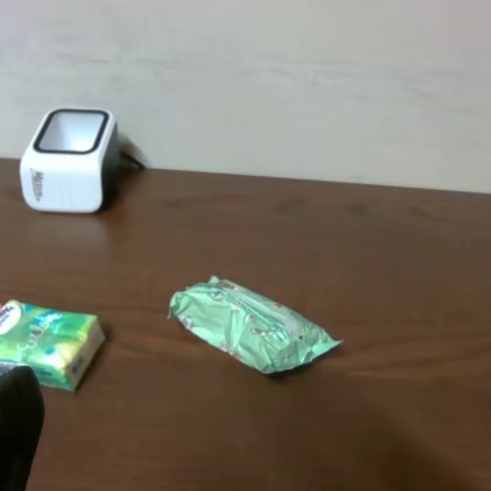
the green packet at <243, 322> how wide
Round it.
5cm
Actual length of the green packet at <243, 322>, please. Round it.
11cm
